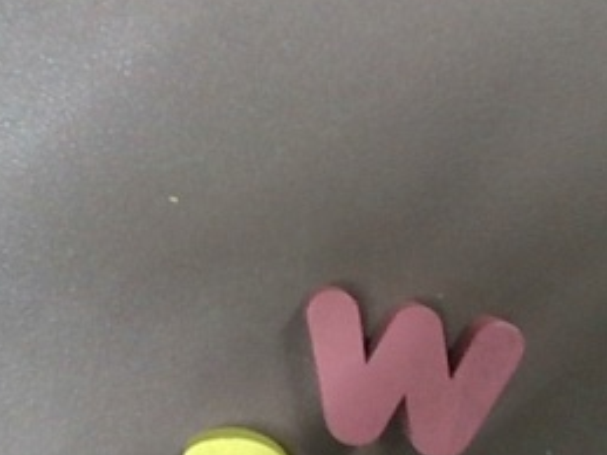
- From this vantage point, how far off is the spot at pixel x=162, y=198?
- 15.2 centimeters.
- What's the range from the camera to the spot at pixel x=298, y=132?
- It's about 15.4 centimeters away.
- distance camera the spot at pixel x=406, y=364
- That's 15.1 centimeters.
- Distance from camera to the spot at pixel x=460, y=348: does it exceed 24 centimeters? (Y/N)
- N
